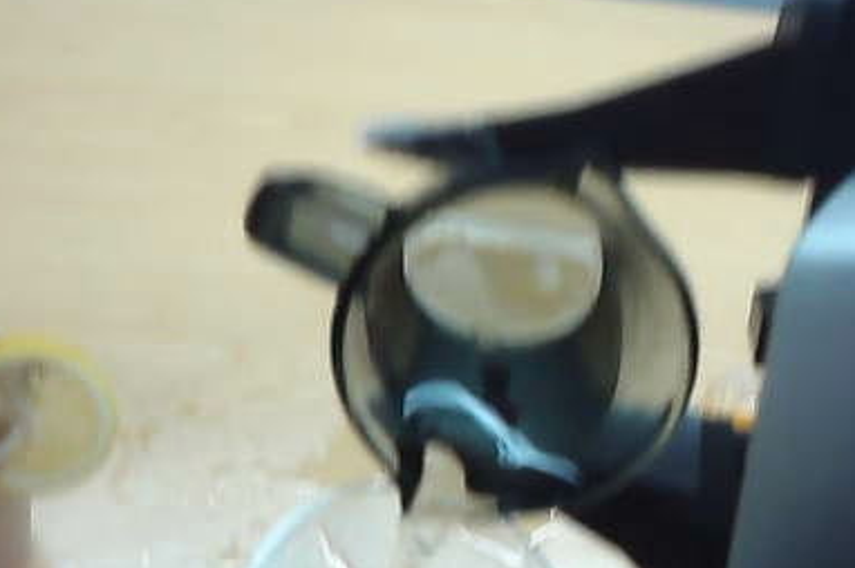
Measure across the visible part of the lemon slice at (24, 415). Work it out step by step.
Actual size ≈ 4.9 cm
Endpoints: (24, 336), (24, 493)
Apparent size = 493 - 336 = 157 px
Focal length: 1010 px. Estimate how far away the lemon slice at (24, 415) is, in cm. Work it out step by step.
Distance = focal length * actual size / apparent size = 1010 * 4.9 / 157 = 31.5 cm
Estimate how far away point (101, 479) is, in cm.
41.8
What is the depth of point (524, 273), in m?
0.180
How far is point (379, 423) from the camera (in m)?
0.183
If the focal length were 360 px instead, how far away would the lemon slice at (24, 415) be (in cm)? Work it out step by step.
Distance = focal length * actual size / apparent size = 360 * 4.9 / 157 = 11.2 cm
